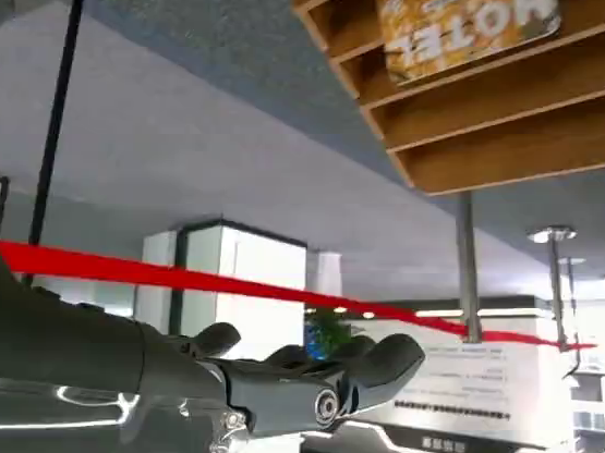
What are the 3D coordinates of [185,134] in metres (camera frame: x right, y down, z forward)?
(-0.520, -0.408, 2.085)

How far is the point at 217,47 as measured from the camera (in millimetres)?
1504

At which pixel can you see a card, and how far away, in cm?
(461, 16), 15.3 cm

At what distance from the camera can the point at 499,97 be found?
0.19m

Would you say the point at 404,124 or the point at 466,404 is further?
the point at 466,404

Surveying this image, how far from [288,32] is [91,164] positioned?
4.879 ft

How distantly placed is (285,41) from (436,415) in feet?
17.24

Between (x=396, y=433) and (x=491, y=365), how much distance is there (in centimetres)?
140.6

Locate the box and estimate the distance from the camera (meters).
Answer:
(518,85), 0.183 meters

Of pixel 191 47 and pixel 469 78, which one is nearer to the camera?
pixel 469 78

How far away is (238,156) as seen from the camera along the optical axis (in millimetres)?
2288

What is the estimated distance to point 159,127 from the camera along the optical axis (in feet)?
6.67

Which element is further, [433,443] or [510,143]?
[433,443]

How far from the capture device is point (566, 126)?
194 mm

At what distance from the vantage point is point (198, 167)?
96.03 inches

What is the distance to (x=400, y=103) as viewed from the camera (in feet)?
0.69

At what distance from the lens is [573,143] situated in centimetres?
19.1

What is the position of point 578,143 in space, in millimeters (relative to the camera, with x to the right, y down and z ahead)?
(108, -33, 190)

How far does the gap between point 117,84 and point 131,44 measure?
0.26m
